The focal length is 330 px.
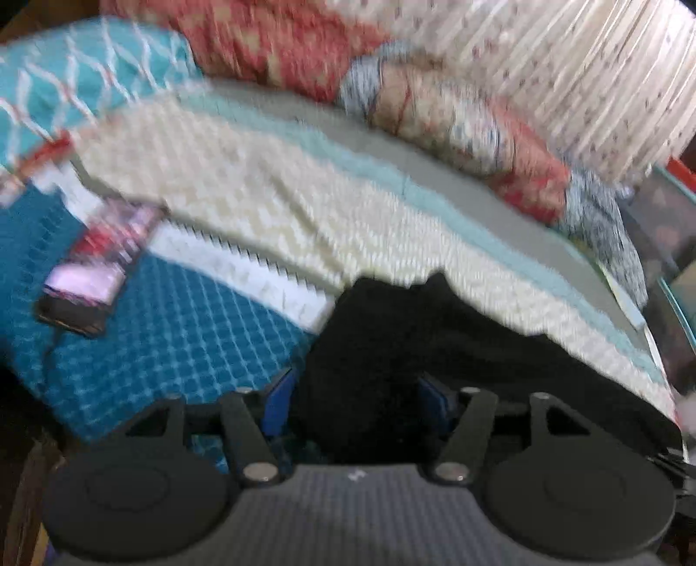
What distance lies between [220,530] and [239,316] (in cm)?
20.2

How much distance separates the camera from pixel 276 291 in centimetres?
26.2

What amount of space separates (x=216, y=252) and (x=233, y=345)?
92mm

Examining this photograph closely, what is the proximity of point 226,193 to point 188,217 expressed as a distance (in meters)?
0.06

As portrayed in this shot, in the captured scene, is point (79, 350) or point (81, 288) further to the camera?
point (81, 288)

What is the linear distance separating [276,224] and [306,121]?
33.4cm

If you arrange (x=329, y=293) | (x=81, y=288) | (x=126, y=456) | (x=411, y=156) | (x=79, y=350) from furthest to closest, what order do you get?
(x=411, y=156), (x=329, y=293), (x=81, y=288), (x=79, y=350), (x=126, y=456)

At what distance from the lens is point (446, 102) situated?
0.64 meters

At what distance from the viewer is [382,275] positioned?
0.34 meters

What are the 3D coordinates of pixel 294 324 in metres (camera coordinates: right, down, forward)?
(-0.049, 0.018, 0.248)

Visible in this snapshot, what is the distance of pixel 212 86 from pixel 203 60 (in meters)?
0.09

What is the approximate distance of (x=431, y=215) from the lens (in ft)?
1.62

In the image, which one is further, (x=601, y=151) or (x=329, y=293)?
(x=601, y=151)

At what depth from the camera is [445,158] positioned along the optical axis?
672 mm

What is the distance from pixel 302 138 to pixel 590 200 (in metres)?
0.82

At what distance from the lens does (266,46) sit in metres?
0.53

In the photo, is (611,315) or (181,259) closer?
(181,259)

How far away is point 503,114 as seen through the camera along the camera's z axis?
0.77 metres

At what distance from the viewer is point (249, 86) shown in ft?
1.77

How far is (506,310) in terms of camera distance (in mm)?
423

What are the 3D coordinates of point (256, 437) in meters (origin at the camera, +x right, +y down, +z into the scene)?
(-0.025, 0.033, 0.072)

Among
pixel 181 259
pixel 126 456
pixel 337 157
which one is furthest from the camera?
pixel 337 157

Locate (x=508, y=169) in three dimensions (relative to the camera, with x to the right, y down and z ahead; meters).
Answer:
(0.357, -0.310, 0.663)
